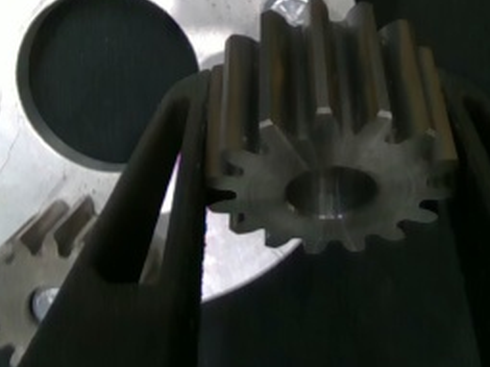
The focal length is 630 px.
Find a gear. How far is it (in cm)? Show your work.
Location: (333, 156)
Opposite edges: (210, 125), (448, 125)
Apparent span = 448 - 210 = 238 px
Real span ≈ 3.7 cm
Distance from the camera = focal length * real span / apparent span = 630 * 3.7 / 238 = 9.8 cm
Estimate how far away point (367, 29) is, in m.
0.10
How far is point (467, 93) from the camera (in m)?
0.10
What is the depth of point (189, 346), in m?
0.08
